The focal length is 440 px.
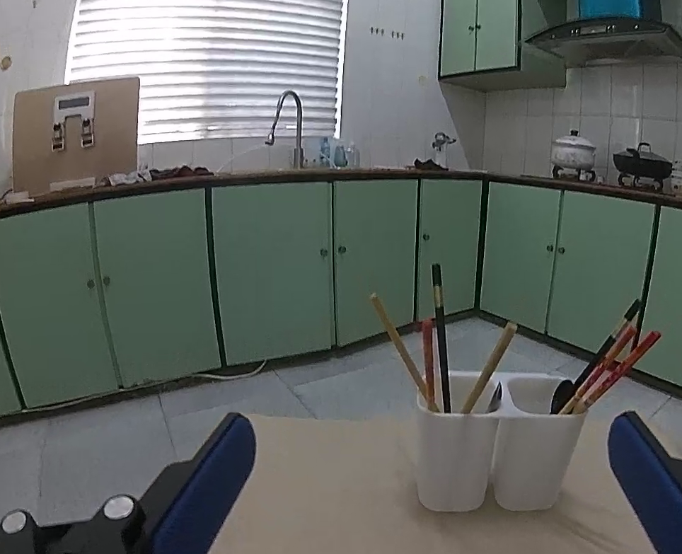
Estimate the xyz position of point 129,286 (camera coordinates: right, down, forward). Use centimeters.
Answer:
(-76.0, 2.3, 142.6)

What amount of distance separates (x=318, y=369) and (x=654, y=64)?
2241 mm

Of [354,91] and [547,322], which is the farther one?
[354,91]

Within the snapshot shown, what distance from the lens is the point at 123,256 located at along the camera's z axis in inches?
54.90

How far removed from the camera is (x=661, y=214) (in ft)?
4.281

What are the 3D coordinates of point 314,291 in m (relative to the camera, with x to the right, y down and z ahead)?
(-0.108, 0.056, 1.761)

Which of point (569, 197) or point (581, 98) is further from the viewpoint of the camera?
point (581, 98)

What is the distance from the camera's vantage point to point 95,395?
1.426m

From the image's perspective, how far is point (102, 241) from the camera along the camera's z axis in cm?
134.7

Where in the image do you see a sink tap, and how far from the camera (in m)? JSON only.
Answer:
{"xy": [298, 149], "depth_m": 2.070}

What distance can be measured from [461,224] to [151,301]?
1478 millimetres

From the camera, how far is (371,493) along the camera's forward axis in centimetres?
39.7

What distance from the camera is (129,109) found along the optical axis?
1477mm

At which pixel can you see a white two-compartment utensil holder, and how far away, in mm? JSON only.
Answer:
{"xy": [494, 451], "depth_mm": 344}

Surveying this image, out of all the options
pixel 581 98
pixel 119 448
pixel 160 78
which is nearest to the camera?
pixel 119 448

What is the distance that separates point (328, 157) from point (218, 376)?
4.058 ft

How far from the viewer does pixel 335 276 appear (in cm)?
179.5

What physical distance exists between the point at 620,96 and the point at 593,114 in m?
0.201

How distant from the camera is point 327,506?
0.381 meters
